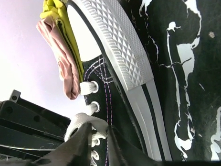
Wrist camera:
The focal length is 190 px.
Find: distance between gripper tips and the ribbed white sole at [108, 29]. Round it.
Around 0.07 m
